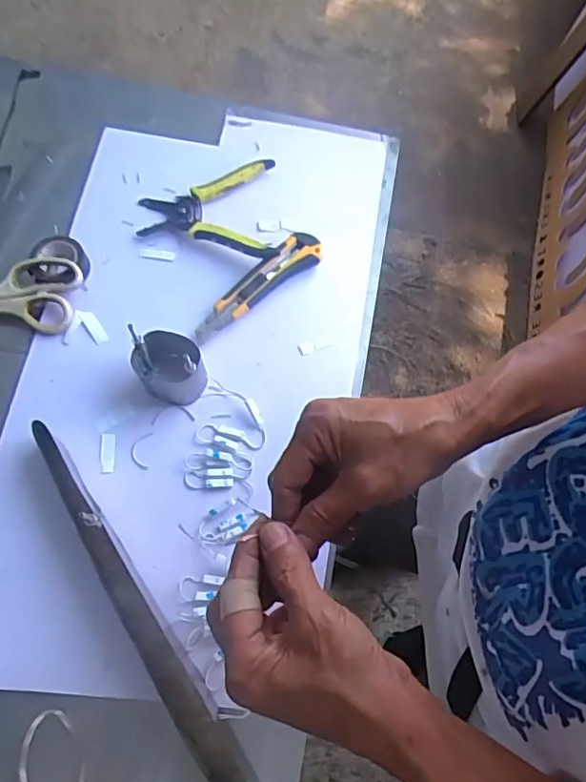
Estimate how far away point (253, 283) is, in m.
0.58
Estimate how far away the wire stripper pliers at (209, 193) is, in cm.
62.1
